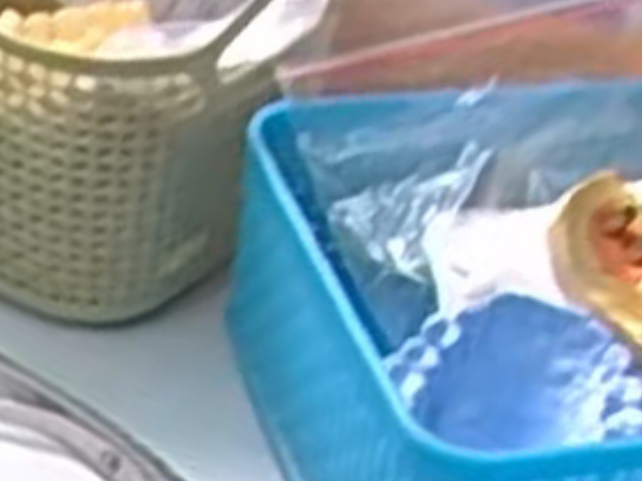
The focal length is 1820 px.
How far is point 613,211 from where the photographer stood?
404 millimetres

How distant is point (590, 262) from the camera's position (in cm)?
40.5

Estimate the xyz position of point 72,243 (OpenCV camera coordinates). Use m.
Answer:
(-0.060, 0.001, 0.434)

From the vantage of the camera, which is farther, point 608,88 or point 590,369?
point 608,88

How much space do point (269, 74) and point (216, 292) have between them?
63mm

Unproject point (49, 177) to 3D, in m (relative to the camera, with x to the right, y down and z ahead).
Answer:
(-0.063, -0.015, 0.423)

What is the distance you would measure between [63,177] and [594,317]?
0.125 meters

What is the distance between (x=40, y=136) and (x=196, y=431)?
78 millimetres

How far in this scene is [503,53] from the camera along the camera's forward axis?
445mm

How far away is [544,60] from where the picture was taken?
1.474ft

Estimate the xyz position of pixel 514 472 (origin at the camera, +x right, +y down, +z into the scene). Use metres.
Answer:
(0.036, 0.044, 0.344)

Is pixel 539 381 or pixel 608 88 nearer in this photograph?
pixel 539 381

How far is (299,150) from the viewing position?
43.3cm

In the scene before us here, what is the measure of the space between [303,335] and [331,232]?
3.8cm

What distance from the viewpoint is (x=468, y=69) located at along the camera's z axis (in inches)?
17.52

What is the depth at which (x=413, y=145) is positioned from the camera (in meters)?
0.434

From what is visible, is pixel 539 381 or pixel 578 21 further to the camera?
pixel 578 21

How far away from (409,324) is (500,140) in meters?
0.049

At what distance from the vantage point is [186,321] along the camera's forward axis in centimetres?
46.1

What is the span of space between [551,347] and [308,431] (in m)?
0.057

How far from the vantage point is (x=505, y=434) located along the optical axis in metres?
0.409
